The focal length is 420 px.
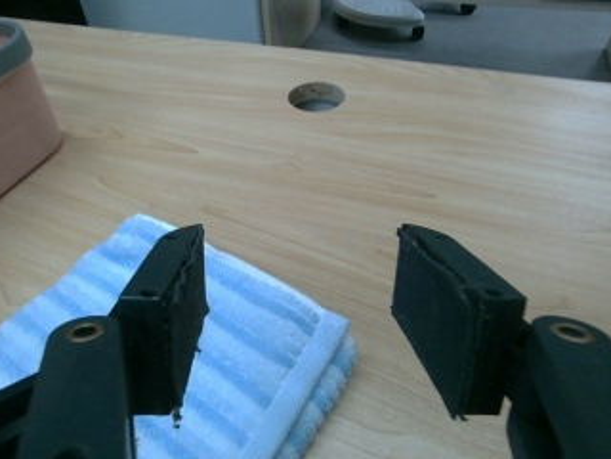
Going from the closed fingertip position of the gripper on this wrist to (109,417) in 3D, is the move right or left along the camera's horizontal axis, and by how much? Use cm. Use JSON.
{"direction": "left", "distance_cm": 2.2}

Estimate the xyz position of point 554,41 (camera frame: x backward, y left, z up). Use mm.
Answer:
(-1664, -941, 717)

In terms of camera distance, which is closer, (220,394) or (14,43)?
(220,394)

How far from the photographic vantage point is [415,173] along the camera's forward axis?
11.51 inches

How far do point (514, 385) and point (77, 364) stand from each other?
7.0cm

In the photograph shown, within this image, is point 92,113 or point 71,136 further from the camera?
point 92,113

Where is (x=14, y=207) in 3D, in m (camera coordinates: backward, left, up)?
(-0.275, 0.207, 0.016)

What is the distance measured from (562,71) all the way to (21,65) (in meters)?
1.705

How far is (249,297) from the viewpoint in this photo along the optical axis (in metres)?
0.202

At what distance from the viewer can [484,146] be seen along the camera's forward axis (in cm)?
31.2

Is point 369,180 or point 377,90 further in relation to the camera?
point 377,90

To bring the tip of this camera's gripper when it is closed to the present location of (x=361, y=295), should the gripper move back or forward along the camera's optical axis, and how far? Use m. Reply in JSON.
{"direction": "forward", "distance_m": 0.113}

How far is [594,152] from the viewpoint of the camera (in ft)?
1.000

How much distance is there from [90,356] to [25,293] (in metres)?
0.214

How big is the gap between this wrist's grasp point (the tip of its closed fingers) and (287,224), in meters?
0.148

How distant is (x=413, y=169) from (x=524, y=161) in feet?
0.247

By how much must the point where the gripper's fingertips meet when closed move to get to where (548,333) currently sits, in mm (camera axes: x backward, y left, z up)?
(44, -40, -10)

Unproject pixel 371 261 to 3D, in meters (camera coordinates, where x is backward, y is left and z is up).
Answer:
(-0.241, -0.037, -0.018)

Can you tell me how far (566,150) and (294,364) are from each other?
253 millimetres

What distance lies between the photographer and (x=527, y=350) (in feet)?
0.230

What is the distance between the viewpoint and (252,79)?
1.271ft

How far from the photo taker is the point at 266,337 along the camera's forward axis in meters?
0.188

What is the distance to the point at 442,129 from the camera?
326 millimetres

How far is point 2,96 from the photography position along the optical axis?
0.844 feet

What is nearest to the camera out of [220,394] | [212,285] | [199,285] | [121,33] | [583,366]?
[583,366]

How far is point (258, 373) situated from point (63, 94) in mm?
352

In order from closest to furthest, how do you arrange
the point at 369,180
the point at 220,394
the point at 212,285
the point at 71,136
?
1. the point at 220,394
2. the point at 212,285
3. the point at 369,180
4. the point at 71,136
